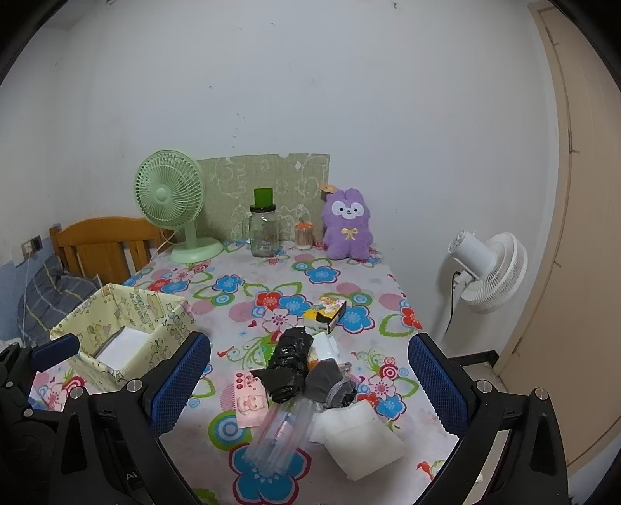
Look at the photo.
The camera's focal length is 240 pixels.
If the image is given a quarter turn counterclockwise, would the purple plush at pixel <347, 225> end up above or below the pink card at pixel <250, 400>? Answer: above
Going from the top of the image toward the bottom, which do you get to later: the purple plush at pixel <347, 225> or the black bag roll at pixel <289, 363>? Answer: the black bag roll
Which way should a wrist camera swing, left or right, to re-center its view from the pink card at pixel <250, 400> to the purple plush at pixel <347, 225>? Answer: right
